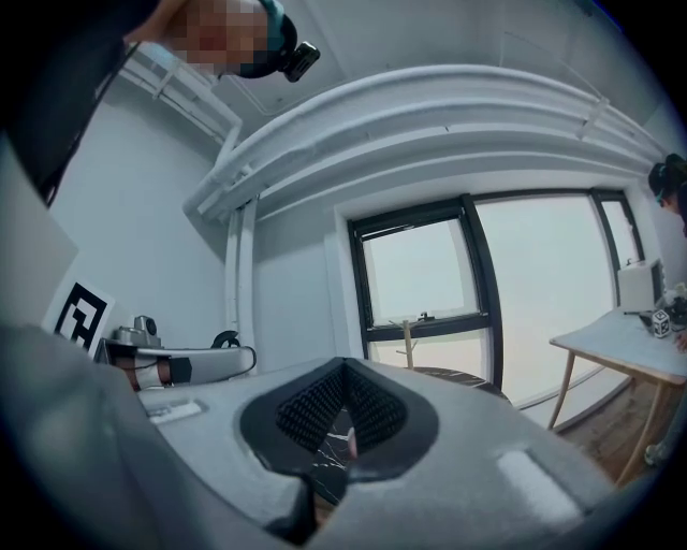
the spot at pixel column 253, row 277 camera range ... 1.242 m
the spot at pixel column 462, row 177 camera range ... 0.787 m
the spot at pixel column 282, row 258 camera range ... 1.148 m
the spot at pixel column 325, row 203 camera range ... 1.059 m
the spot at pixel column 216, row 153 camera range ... 1.221 m
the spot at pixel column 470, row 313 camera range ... 0.957 m
